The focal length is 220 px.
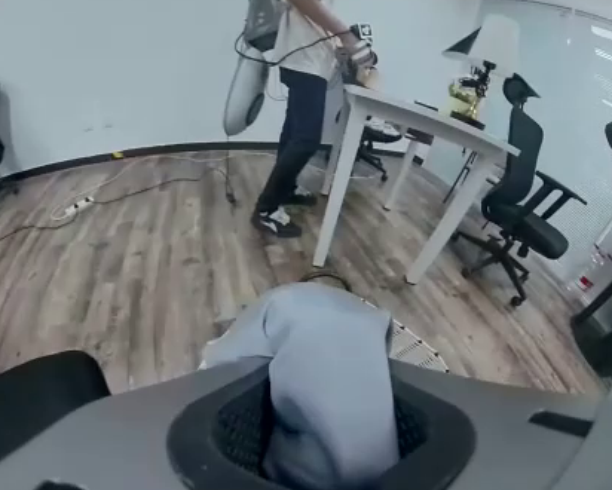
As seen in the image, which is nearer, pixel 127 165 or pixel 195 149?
pixel 127 165

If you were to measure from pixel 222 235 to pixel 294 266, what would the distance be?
1.389 ft

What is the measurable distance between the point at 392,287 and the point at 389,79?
217.6 cm

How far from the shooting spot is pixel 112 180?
1411mm

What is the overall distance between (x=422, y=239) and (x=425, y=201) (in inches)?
27.06

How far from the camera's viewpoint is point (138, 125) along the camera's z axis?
5.274 ft

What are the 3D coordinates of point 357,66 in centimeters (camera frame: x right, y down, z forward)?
(21.6, -77.4, 79.7)

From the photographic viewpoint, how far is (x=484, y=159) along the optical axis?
0.635 meters

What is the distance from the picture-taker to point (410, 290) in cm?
105.2

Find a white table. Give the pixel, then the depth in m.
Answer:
(434, 132), 0.607 m

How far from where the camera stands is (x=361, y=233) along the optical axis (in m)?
1.347

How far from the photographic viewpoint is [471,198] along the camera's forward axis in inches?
29.24

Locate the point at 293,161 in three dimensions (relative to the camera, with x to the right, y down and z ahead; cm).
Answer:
(-6.2, -40.2, 103.1)

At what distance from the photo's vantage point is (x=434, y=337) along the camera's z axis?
0.858 m

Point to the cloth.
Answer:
[321,395]

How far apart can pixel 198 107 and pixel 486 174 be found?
2170 mm

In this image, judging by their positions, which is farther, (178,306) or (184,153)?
(184,153)

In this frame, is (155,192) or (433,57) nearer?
(155,192)

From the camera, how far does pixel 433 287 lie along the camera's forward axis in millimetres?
1089
